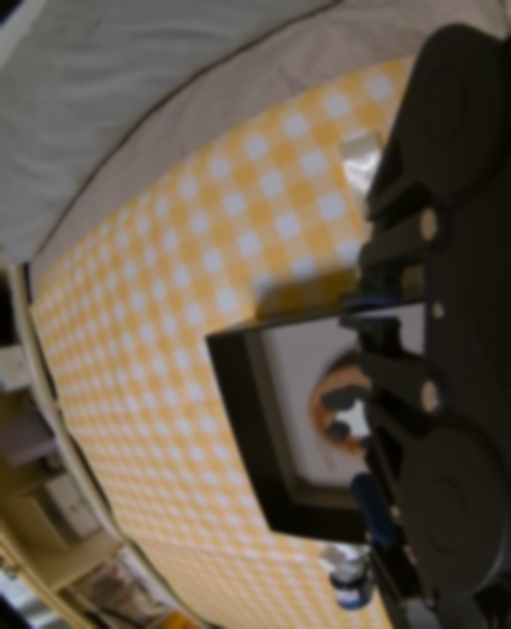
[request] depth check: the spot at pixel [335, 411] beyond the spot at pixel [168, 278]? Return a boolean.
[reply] false
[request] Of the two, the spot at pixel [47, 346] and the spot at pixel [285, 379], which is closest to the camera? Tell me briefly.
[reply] The spot at pixel [285, 379], it seems.
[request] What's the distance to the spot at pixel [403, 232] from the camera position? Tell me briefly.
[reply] Estimated at 0.063 m.
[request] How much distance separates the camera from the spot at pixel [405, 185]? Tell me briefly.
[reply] 0.060 m or so.
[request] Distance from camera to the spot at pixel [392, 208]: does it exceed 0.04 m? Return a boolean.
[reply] true
